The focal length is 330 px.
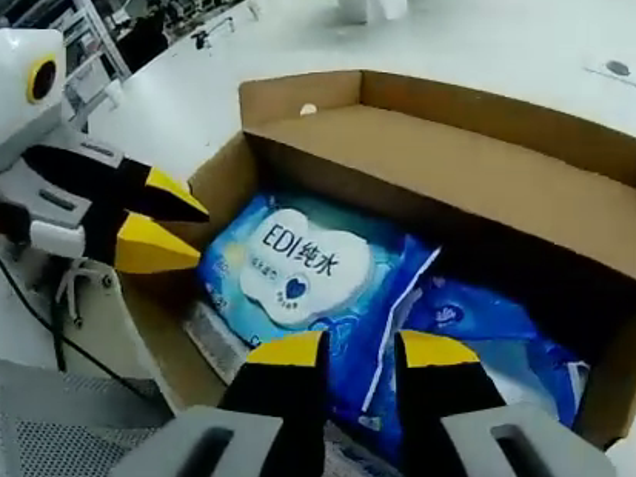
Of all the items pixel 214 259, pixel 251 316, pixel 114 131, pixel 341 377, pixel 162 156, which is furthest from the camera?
pixel 114 131

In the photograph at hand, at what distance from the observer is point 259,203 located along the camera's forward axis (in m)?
0.273

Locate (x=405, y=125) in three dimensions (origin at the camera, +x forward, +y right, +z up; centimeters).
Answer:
(25.9, 7.5, 9.7)

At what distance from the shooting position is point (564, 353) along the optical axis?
12.0 centimetres

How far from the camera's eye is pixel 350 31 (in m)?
0.537

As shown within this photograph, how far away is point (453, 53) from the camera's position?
373 millimetres

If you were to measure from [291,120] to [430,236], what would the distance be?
6.48 inches

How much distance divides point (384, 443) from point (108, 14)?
7335mm

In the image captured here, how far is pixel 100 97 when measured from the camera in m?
1.552

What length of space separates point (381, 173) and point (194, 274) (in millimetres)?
176

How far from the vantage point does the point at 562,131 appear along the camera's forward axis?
0.193 m

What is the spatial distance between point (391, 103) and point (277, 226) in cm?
17.5

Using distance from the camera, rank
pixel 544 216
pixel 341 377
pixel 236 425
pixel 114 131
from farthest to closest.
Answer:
pixel 114 131 > pixel 341 377 > pixel 544 216 > pixel 236 425

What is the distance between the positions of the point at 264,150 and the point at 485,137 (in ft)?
0.613

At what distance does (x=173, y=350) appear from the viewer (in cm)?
18.8

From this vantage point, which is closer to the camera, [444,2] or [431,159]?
[431,159]

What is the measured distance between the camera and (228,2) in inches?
175.97

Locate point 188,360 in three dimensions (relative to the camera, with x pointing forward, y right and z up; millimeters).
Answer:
(192, -86, -82)

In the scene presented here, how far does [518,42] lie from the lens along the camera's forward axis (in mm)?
340

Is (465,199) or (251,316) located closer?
(465,199)

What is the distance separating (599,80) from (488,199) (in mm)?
316

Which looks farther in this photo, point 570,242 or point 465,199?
point 465,199

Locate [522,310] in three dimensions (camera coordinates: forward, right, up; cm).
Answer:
(13.1, 9.6, -3.8)
